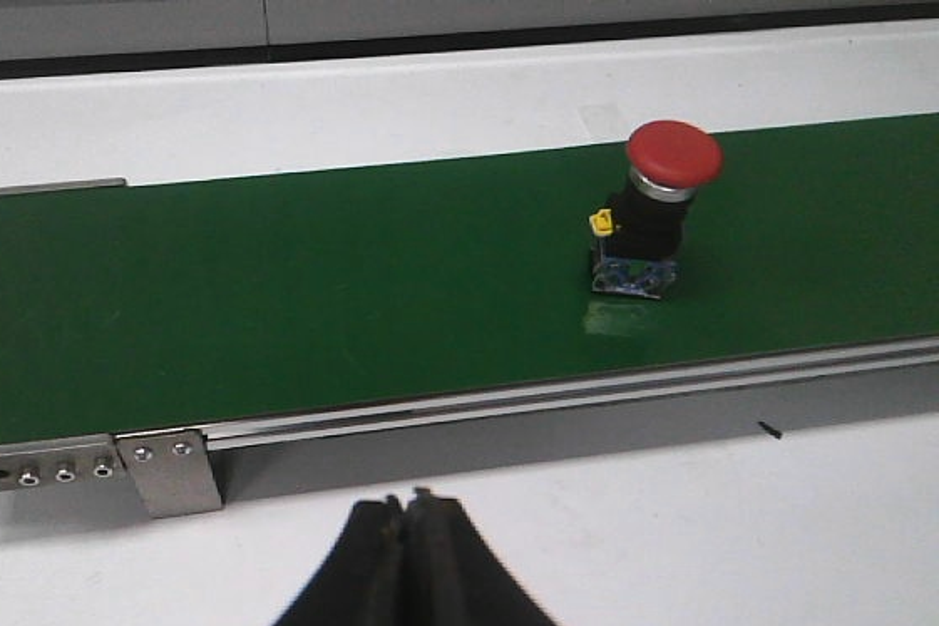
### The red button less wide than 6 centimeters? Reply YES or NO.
YES

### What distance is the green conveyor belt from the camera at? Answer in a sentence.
The green conveyor belt appears at a camera distance of 37.6 centimeters.

